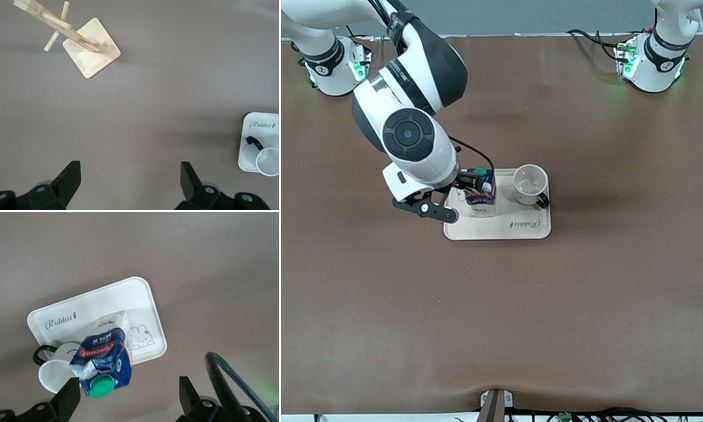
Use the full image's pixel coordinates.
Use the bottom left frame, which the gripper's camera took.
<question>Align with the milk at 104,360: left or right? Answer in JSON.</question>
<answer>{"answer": "left"}</answer>
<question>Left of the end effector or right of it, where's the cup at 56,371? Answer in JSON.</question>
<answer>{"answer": "left"}</answer>
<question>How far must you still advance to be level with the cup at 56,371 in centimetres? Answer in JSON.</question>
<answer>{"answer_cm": 23.9}</answer>
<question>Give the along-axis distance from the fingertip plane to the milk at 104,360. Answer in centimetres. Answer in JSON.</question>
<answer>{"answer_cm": 6.4}</answer>
